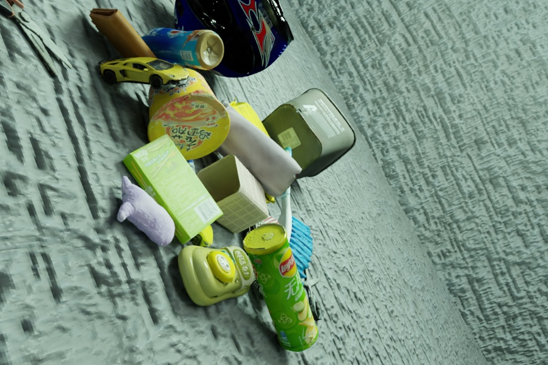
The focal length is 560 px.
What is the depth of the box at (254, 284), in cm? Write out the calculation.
Edge pixels: (272, 216), (252, 287)
Actual size across the view ≈ 13.3 cm
Size in the image = √((272 − 252)² + (287 − 216)²) = 74 px
Depth = focal length × actual size / size in the image = 560 × 13.3 / 74 = 100.6 cm
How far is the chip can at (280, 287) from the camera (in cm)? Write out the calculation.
Edge pixels: (258, 226), (301, 351)
Actual size across the view ≈ 21.7 cm
Size in the image = √((301 − 258)² + (351 − 226)²) = 132 px
Depth = focal length × actual size / size in the image = 560 × 21.7 / 132 = 92.1 cm
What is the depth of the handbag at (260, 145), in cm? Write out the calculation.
Edge pixels: (226, 106), (299, 172)
Actual size across the view ≈ 19.1 cm
Size in the image = √((299 − 226)² + (172 − 106)²) = 98 px
Depth = focal length × actual size / size in the image = 560 × 19.1 / 98 = 109.1 cm
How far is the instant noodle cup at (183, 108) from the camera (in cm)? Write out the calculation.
Edge pixels: (188, 68), (188, 160)
Actual size across the view ≈ 15.8 cm
Size in the image = 160 − 68 = 92 px
Depth = focal length × actual size / size in the image = 560 × 15.8 / 92 = 96.2 cm
